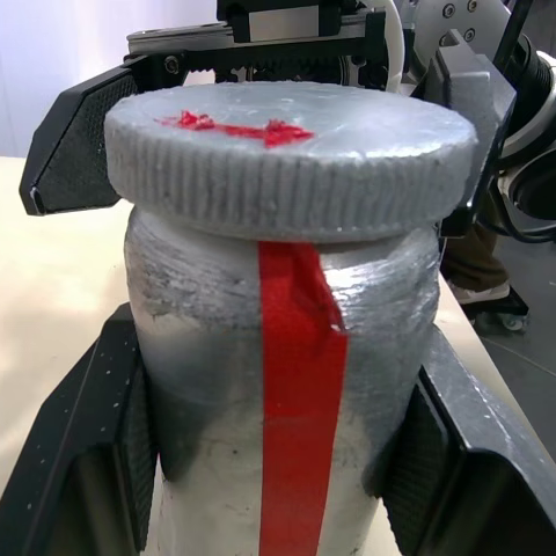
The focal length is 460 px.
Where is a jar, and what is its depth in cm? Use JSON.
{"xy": [272, 381], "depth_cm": 5.7}
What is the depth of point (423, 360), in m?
0.066
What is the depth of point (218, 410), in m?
0.061
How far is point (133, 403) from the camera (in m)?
0.064
